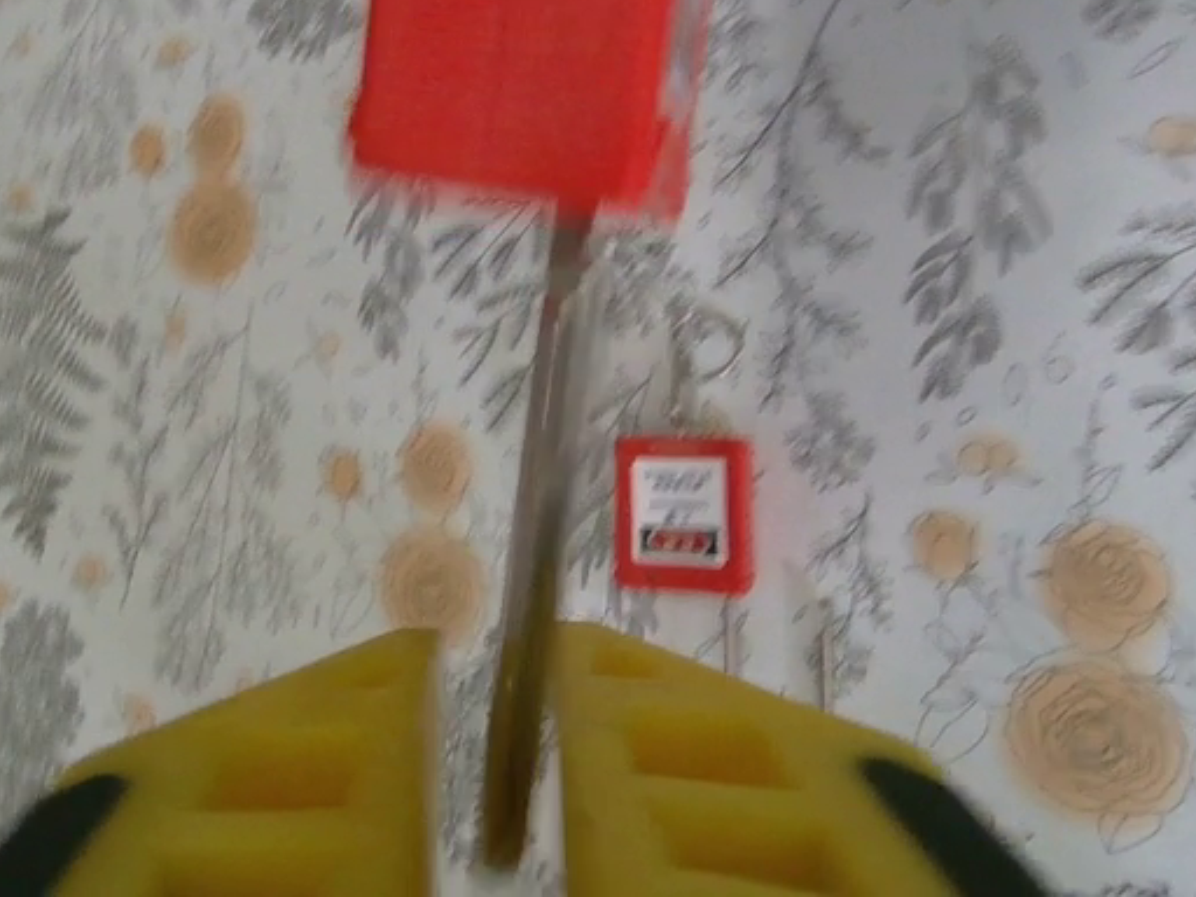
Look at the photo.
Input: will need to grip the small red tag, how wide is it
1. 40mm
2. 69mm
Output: 1. 40mm
